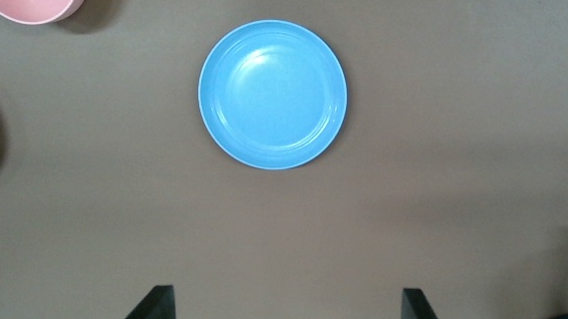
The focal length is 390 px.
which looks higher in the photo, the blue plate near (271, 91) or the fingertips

the blue plate near (271, 91)

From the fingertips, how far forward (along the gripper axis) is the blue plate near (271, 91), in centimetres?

38.1 centimetres

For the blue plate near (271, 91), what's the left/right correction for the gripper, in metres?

0.049 metres to the left

